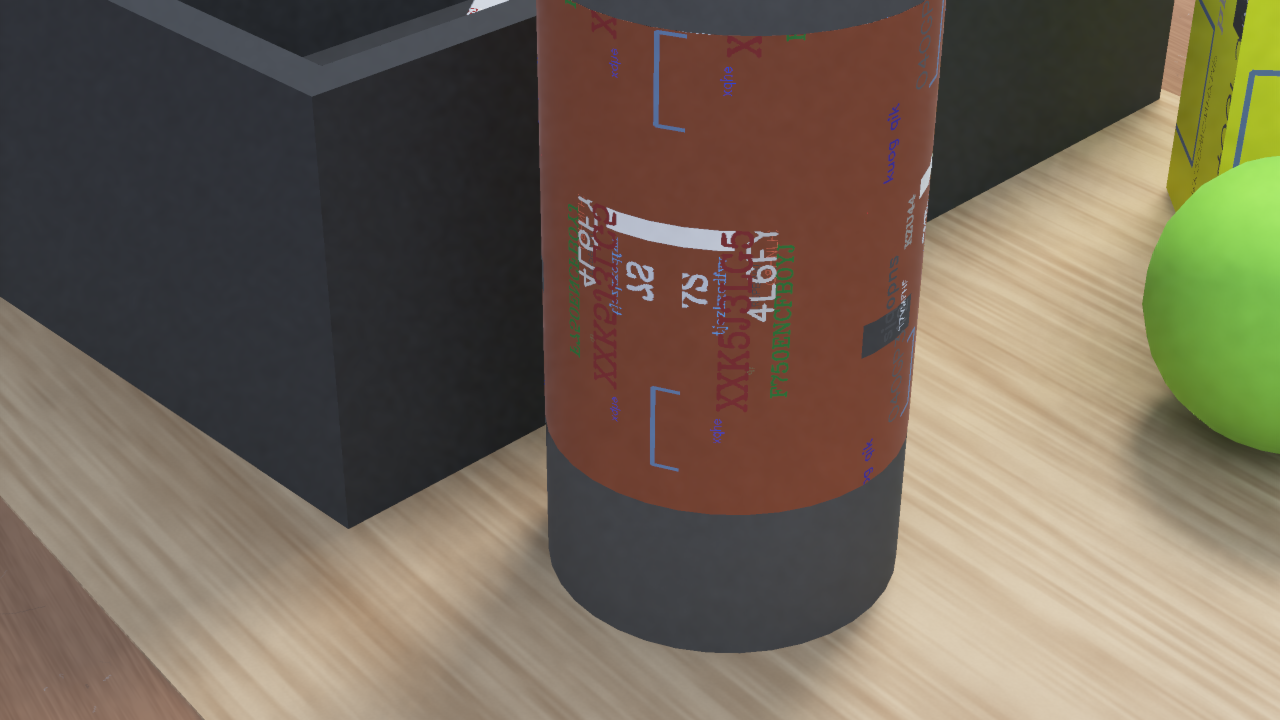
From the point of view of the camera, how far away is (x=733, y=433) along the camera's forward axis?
17.55 inches

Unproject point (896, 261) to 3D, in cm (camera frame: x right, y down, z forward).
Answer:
(5.6, -2.1, 44.2)

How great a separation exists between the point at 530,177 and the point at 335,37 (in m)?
0.287

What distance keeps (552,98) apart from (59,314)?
226 millimetres

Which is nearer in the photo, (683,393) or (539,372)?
(683,393)

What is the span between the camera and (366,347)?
0.499 m

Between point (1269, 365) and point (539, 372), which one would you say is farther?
point (539, 372)

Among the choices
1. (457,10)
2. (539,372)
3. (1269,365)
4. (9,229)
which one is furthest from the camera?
(457,10)

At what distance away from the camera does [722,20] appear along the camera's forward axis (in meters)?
0.396

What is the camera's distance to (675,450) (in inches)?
17.73

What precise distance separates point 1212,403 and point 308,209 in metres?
0.237

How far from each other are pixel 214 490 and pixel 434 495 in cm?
5.8

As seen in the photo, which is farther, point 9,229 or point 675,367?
point 9,229

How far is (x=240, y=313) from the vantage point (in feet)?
1.697

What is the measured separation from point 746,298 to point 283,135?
0.120 meters

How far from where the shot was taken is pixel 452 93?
0.488m

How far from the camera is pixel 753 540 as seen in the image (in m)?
0.461

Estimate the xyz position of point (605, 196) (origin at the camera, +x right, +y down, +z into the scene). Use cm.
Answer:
(-0.7, -3.4, 42.7)

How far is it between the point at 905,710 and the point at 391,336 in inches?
6.10

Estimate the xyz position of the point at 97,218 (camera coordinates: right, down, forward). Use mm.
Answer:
(-148, -39, 554)

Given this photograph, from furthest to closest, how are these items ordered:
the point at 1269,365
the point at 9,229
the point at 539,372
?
the point at 9,229 > the point at 539,372 > the point at 1269,365

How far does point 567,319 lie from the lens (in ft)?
1.493

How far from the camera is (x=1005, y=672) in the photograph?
473 mm
